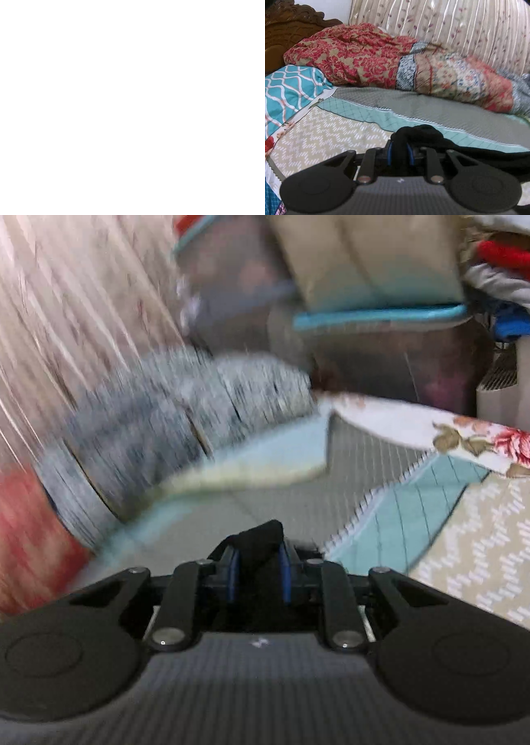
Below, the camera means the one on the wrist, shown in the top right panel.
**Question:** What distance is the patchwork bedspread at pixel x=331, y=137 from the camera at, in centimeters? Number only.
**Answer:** 29.4

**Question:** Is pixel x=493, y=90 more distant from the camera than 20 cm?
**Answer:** Yep

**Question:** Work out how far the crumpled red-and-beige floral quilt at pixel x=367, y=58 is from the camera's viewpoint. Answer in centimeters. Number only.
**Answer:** 54.1

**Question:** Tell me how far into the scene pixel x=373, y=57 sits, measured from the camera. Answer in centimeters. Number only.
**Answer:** 54.7

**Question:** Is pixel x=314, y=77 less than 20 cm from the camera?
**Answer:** Nope

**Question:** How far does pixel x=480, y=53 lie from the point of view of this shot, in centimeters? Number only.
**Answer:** 91.8

